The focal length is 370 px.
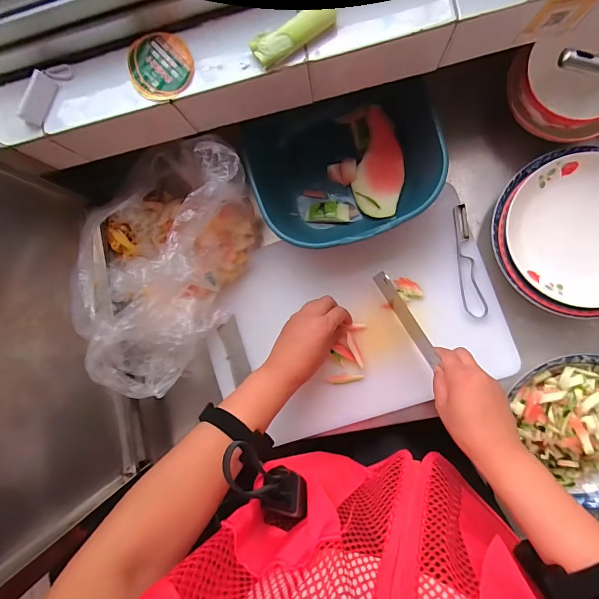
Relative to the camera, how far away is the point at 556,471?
481 millimetres

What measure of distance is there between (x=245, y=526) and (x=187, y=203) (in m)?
0.352

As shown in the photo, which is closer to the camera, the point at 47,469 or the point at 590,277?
the point at 590,277

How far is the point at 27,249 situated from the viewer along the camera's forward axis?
482 mm

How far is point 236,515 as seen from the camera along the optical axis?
1.239 feet

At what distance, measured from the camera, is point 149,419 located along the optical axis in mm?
607

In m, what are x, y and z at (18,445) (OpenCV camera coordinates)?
(-0.416, 0.217, 0.548)

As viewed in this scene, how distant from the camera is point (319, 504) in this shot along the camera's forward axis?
35.5 cm

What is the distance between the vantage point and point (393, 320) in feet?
1.782

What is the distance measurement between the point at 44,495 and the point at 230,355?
37.1cm

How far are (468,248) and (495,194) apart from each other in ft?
0.301

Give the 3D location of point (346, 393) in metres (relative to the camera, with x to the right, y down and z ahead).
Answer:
(0.071, 0.142, 0.560)

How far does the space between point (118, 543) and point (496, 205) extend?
1.875 ft

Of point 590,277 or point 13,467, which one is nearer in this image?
point 590,277

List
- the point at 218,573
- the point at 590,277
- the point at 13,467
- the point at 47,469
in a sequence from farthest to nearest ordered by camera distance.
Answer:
1. the point at 47,469
2. the point at 13,467
3. the point at 590,277
4. the point at 218,573

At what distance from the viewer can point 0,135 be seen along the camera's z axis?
0.411 m

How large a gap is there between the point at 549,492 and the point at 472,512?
95 millimetres

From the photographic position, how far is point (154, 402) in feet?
2.012

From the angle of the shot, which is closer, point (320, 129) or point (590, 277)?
point (590, 277)

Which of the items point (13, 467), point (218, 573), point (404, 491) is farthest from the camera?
point (13, 467)

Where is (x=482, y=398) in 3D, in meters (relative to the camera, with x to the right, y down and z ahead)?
(0.195, 0.106, 0.395)

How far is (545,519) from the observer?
1.095 ft

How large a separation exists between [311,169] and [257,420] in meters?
0.394
